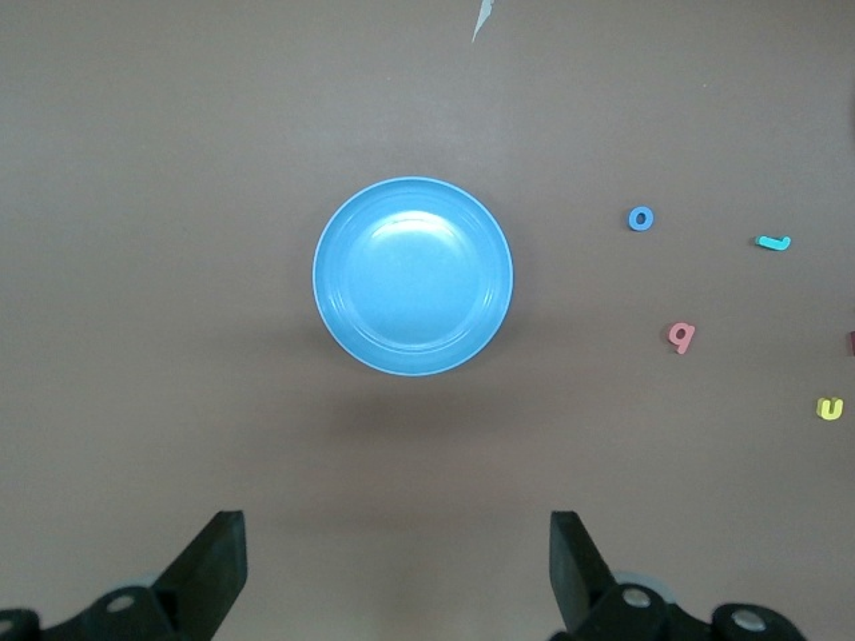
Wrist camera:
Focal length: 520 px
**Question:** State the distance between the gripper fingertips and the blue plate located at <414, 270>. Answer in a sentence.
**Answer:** The separation between the fingertips and the blue plate located at <414, 270> measures 38.2 centimeters.

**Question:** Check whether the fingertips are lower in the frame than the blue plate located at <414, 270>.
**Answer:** Yes.

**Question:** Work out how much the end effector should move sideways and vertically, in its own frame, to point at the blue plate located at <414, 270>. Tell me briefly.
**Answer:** You'd move 0.8 centimeters left and 8.7 centimeters up.

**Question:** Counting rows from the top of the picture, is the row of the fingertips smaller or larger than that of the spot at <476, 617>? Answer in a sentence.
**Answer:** The row number is smaller for the fingertips.

